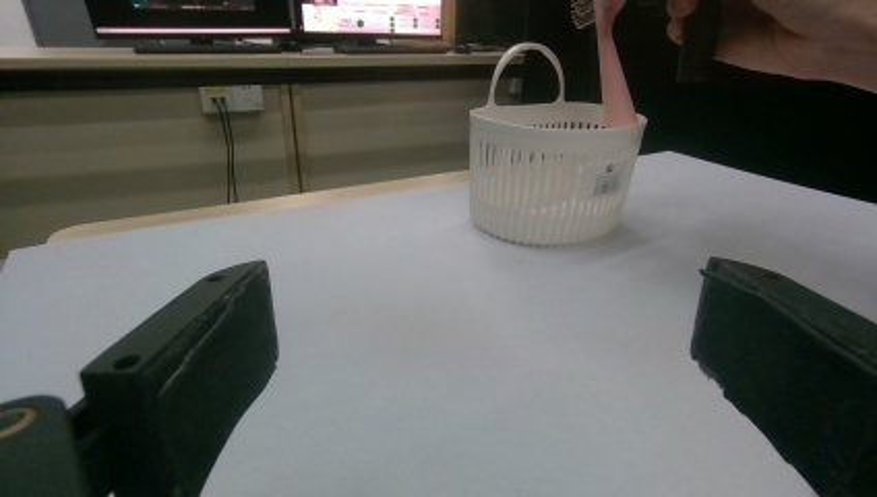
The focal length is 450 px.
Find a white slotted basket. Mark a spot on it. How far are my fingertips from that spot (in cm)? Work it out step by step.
Where the fingertips would meet: pixel (477, 278), depth ≈ 11.4 cm
White slotted basket: pixel (553, 162), depth ≈ 35.0 cm
Ahead = object depth - fingertip depth = 35.0 - 11.4 = 23.6 cm
Right of the fingertips ≈ 8.0 cm
Down from the fingertips ≈ -7.5 cm
Distance = √(ahead² + right² + down²) = √(23.6² + 8.0² + (-7.5)²) = 26.0 cm
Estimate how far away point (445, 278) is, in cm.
33.7
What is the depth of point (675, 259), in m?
0.37
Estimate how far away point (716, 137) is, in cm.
103.7
